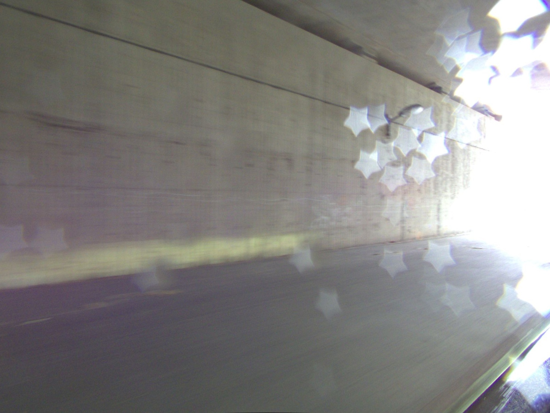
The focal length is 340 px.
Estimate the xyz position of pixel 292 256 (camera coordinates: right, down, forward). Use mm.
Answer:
(404, 1108, 7874)

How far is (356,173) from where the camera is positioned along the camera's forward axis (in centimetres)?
993

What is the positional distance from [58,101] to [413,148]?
10.8m

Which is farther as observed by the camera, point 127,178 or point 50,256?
point 127,178

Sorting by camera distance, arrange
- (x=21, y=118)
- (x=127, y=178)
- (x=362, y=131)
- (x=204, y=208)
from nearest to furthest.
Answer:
1. (x=21, y=118)
2. (x=127, y=178)
3. (x=204, y=208)
4. (x=362, y=131)

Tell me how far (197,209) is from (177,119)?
165 cm

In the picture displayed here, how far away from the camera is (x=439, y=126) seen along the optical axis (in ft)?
44.2

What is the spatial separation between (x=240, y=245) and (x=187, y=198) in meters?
1.56

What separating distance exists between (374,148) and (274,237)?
4.65 metres

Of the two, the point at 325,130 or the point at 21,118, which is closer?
the point at 21,118

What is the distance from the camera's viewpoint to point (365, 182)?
10.3 metres

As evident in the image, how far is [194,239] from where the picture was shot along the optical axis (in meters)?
6.56

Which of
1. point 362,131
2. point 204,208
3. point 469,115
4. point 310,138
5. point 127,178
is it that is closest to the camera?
point 127,178

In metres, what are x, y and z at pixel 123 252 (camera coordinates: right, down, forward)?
(-2.54, 0.75, 5.71)

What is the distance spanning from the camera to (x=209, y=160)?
22.1 ft

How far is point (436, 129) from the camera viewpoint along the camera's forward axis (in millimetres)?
13303

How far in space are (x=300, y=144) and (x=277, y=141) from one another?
78 centimetres

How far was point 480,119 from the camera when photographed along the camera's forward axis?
16.4 meters

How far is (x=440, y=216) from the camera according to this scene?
1376cm

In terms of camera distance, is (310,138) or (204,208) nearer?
(204,208)

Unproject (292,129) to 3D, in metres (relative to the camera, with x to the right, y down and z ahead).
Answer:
(0.41, -1.78, 8.19)

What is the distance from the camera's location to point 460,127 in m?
14.8

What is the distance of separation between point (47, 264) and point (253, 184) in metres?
4.01
